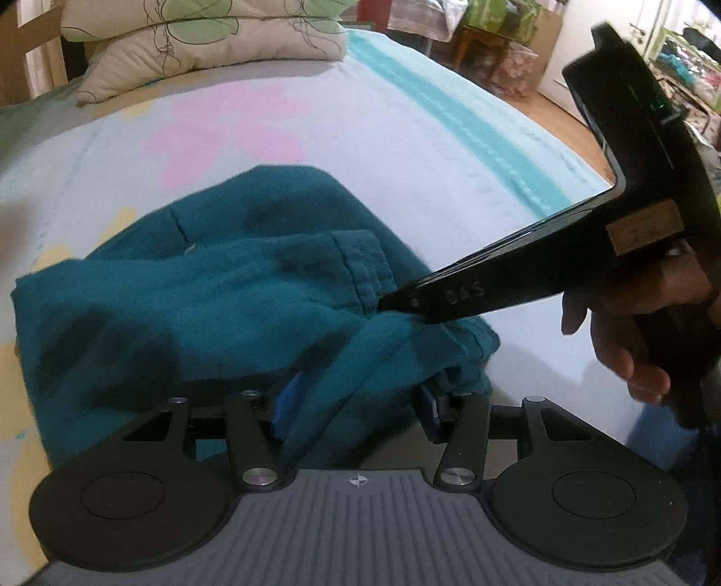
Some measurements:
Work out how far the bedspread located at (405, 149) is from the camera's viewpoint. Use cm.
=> 36.3
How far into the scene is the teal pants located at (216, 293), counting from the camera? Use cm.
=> 17.3
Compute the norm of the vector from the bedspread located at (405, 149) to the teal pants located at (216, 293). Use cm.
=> 29.1
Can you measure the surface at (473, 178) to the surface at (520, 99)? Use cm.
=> 162.1
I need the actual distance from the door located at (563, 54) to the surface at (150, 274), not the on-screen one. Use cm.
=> 227.9
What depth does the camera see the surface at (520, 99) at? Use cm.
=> 141.5
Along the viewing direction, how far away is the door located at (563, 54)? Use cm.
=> 128.6
